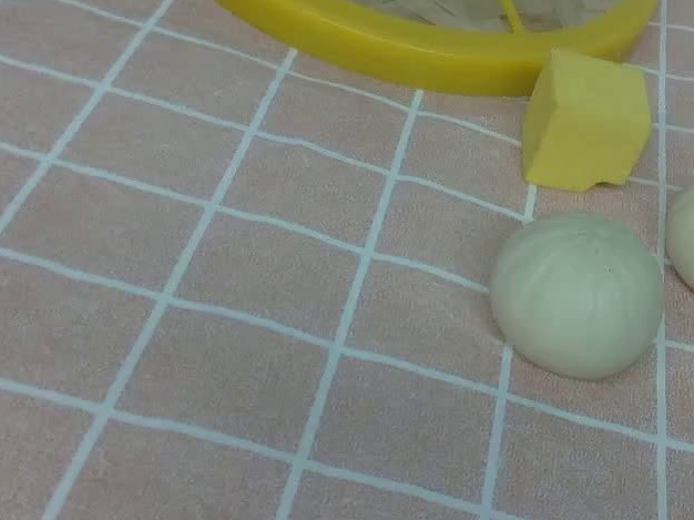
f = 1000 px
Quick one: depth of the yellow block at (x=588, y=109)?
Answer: Around 33.5 cm.
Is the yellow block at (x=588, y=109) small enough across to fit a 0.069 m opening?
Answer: yep
